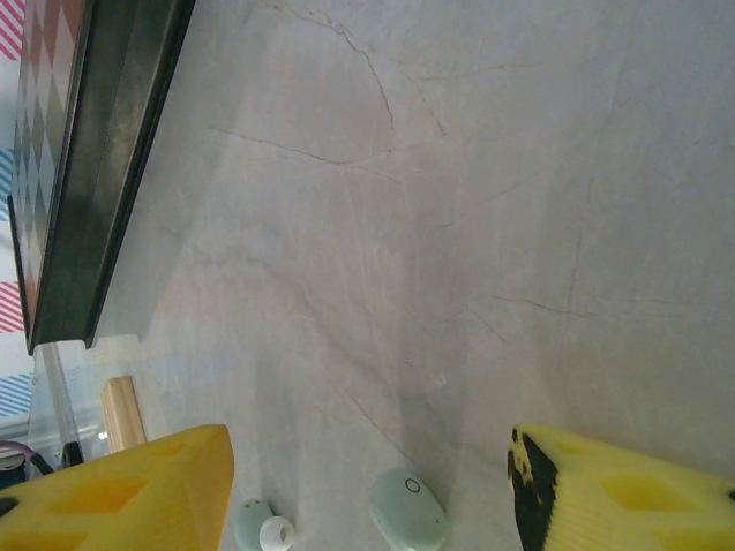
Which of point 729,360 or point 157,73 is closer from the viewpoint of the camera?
point 729,360

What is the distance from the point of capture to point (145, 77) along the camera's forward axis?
230mm

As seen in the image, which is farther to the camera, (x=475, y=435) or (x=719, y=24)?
(x=475, y=435)

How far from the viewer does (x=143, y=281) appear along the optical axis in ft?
0.914

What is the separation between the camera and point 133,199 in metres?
0.284

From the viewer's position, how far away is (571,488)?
6.6 cm

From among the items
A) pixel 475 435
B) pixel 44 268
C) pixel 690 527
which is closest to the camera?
pixel 690 527

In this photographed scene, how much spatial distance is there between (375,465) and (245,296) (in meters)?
0.089

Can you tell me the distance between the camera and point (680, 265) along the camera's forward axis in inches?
3.05

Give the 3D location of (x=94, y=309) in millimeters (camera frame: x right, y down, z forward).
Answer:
(-214, 27, 349)

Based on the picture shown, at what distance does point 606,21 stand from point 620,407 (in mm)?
73

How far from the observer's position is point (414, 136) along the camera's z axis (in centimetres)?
11.9

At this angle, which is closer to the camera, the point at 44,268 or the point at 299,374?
the point at 299,374

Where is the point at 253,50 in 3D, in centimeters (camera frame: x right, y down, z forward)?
(-4.5, -8.8, 17.6)

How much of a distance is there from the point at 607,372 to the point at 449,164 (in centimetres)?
5.8

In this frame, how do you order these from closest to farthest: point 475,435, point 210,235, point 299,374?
point 475,435
point 299,374
point 210,235

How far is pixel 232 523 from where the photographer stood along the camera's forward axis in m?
0.201

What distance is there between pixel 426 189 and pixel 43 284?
1.012 feet

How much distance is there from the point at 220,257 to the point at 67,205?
5.34 inches

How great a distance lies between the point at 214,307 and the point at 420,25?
0.147 m

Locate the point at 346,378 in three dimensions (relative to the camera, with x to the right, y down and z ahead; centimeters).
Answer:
(-0.6, 3.2, 14.1)

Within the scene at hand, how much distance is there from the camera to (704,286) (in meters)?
0.075

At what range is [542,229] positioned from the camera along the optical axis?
95 millimetres
